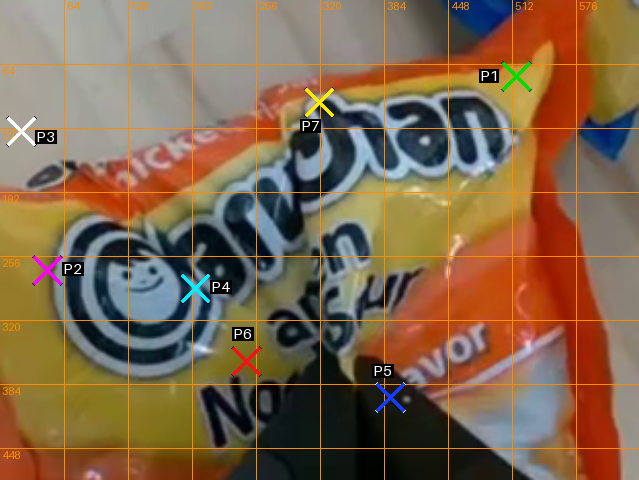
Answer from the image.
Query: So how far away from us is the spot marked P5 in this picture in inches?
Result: 3.5 inches.
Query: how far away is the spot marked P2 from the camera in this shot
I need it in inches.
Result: 3.6 inches.
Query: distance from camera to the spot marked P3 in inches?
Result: 5.2 inches.
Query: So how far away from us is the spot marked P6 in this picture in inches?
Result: 3.9 inches.
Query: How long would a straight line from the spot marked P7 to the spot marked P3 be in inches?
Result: 2.4 inches.
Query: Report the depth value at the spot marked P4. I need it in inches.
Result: 3.9 inches.
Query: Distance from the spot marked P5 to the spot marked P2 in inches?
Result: 1.8 inches.
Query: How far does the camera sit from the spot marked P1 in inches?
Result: 4.5 inches.
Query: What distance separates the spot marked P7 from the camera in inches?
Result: 4.1 inches.
